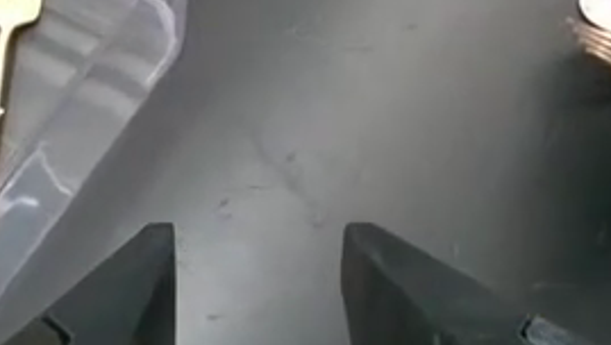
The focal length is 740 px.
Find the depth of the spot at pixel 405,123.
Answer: 324 mm.
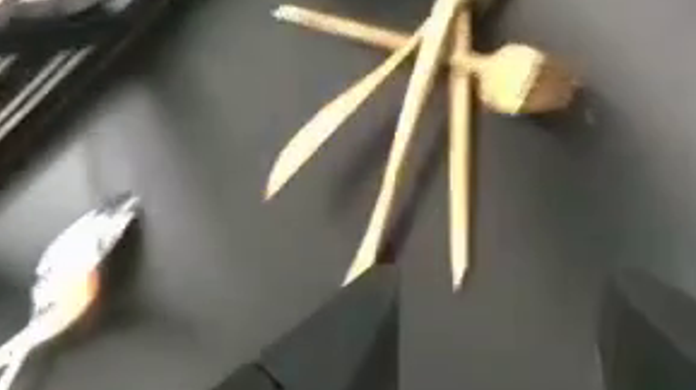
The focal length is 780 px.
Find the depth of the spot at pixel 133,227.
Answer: 413 mm.
